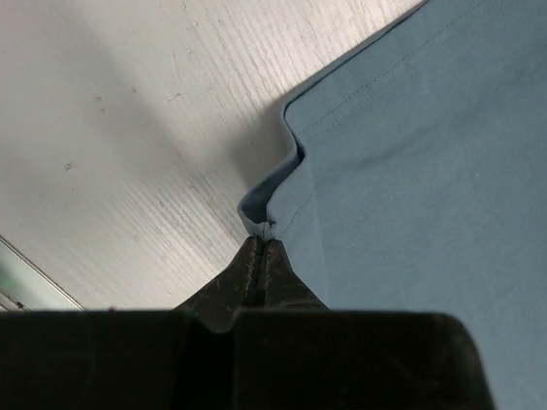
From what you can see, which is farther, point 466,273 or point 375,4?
point 466,273

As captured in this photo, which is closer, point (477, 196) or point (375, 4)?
point (375, 4)

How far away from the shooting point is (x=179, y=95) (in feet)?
0.575

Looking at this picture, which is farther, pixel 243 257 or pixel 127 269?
pixel 127 269

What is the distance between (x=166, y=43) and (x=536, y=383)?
41.7cm

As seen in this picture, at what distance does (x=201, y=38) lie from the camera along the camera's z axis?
6.63 inches

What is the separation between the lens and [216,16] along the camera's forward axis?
0.167 metres

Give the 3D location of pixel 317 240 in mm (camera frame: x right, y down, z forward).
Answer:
(26, 21, 224)

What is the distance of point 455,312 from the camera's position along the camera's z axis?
11.06 inches

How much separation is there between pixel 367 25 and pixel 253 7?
0.186ft

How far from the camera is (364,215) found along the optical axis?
0.225 metres

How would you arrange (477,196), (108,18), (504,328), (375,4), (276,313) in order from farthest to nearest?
1. (504,328)
2. (477,196)
3. (375,4)
4. (108,18)
5. (276,313)

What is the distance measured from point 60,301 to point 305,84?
170 millimetres

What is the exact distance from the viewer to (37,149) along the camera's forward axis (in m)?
0.170

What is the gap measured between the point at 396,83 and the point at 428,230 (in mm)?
97

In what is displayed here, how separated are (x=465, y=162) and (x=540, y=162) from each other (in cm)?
6.1

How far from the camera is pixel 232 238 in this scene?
21.2cm

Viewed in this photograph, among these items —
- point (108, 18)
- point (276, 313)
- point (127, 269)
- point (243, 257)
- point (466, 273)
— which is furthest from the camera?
point (466, 273)

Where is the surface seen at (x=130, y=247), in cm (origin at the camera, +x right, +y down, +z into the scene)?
(-7.4, 2.2, 19.9)

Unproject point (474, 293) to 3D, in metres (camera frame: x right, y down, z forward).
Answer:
(0.149, 0.065, 0.277)

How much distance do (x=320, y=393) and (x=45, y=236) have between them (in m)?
0.193

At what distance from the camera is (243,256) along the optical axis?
0.120 metres

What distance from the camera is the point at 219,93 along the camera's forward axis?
18.0 centimetres
